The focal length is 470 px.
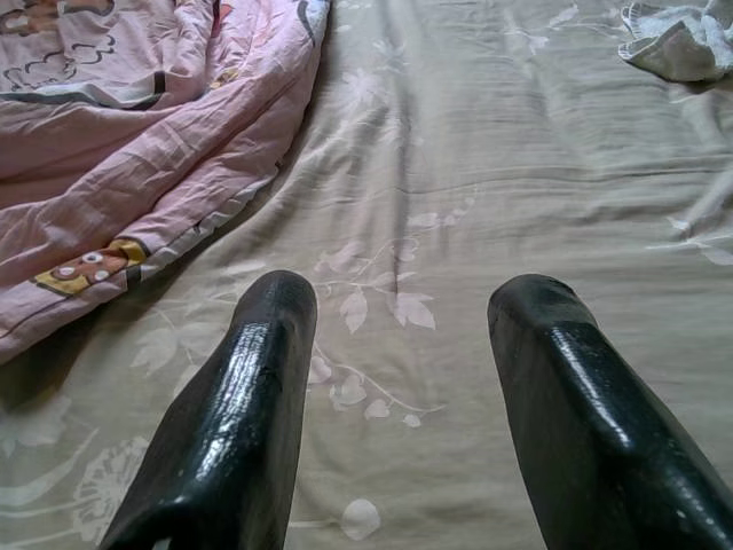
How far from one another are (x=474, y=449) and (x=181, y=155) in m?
0.330

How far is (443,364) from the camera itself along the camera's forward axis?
0.310m

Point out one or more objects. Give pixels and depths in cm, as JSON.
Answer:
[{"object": "white cloth", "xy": [682, 46], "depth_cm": 50.3}]

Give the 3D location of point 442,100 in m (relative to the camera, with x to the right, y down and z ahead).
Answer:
(0.086, -0.196, 0.513)

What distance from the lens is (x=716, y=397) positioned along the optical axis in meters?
0.282

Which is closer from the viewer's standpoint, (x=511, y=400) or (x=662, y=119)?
(x=511, y=400)

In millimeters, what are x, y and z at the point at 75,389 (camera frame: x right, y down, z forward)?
(-198, 77, 314)

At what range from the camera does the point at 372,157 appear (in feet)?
1.486

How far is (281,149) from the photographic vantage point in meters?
0.453

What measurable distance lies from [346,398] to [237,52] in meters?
0.445

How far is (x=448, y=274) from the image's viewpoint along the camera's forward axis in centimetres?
36.1

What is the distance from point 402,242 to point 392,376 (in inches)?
4.86

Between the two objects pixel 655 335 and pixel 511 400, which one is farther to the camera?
pixel 655 335

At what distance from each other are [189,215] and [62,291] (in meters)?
0.107

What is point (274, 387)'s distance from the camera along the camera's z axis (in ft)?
0.209

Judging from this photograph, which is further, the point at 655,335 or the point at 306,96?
the point at 306,96

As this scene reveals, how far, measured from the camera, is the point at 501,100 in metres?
0.508

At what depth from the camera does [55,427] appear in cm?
29.9
